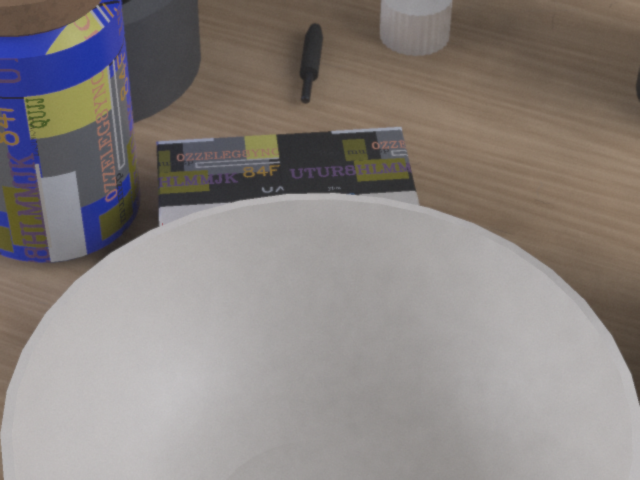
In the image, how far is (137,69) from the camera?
57.1 cm

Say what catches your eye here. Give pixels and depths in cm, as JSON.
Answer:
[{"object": "cap", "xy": [415, 25], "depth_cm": 61.1}]

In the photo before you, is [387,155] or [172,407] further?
[387,155]

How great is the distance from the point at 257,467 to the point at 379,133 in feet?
0.476

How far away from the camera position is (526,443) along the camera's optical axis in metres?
0.442

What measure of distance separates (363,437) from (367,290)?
48 millimetres

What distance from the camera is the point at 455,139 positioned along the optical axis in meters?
0.581

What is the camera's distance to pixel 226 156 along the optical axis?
20.76 inches

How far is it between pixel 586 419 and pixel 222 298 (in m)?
0.123

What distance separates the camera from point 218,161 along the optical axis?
52.5 cm

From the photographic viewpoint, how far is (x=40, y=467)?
40.7 cm

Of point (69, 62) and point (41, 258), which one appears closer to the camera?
point (69, 62)

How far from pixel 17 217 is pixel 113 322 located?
8.0 cm

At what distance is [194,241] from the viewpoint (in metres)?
0.456

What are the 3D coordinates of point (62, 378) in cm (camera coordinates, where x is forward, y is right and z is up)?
(42.7, -7.6, -4.1)

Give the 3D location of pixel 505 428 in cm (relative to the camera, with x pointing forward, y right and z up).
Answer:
(44.9, 5.8, -5.9)

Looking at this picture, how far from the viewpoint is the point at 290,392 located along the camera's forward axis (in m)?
0.471

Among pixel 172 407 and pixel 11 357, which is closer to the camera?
pixel 172 407
